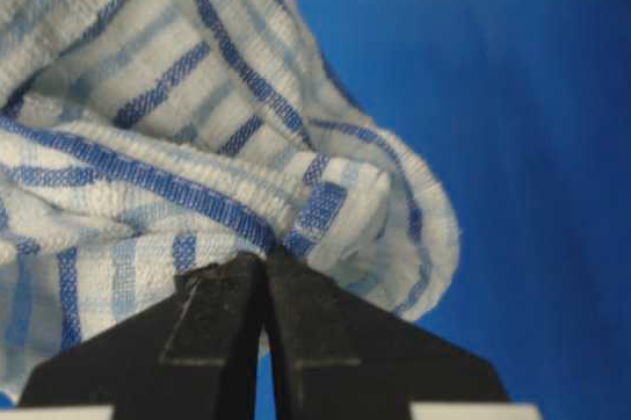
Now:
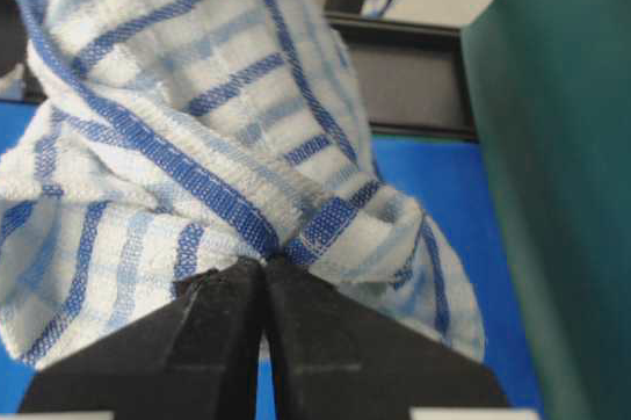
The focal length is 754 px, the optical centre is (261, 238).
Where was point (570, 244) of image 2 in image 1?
out of view
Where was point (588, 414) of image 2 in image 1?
out of view
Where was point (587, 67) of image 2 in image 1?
out of view
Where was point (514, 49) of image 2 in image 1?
out of view
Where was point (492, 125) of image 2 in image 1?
out of view
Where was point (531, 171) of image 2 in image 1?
out of view
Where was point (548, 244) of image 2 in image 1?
out of view
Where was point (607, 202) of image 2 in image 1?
out of view
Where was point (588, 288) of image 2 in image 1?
out of view
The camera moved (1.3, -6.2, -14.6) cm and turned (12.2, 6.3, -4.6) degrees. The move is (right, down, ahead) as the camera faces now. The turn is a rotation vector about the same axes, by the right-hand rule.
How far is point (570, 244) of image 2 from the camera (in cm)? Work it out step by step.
Match in image 1: out of view, so can't triangulate
Depth by eye ≈ 61.1 cm
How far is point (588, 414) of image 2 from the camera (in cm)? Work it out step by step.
Match in image 1: out of view, so can't triangulate
Depth by eye ≈ 57.1 cm
